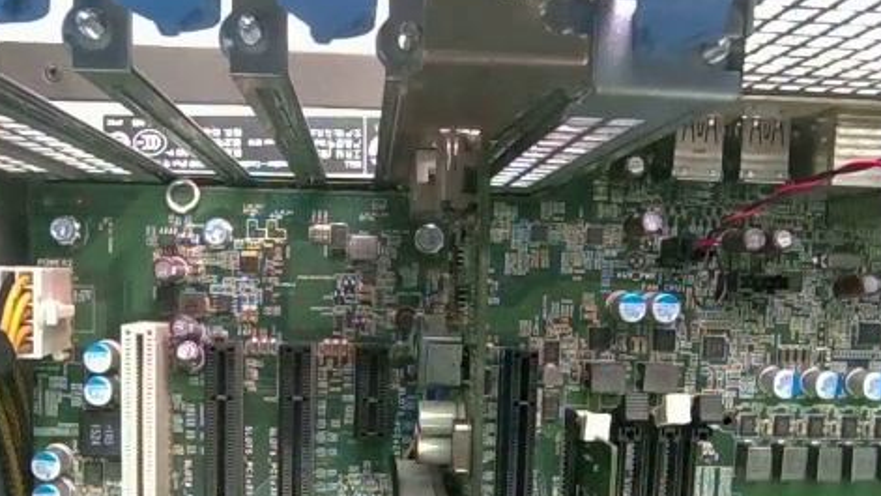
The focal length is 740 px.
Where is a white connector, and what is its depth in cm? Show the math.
Location: (144, 339)
Edge pixels: (123, 482), (171, 481)
Span in pixels = √((171 − 123)² + (482 − 481)²) = 48 px
Real span ≈ 1.3 cm
Distance from the camera = focal length × real span / span in pixels = 740 × 1.3 / 48 = 20.0 cm
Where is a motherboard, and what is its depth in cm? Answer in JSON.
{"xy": [732, 429], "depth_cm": 21.3}
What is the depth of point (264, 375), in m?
0.207
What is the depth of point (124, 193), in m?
0.202
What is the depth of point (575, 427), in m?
0.205
